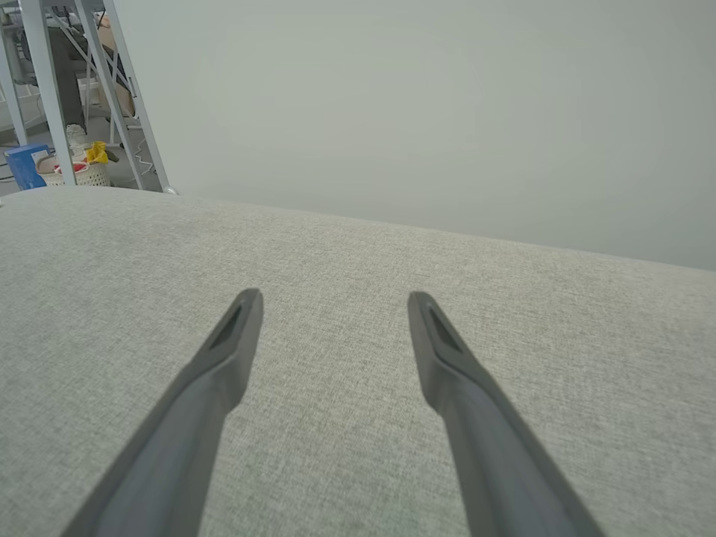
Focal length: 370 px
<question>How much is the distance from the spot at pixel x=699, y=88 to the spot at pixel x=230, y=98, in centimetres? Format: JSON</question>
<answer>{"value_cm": 58}</answer>
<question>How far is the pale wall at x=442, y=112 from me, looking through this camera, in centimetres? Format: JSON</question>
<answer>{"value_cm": 46}</answer>
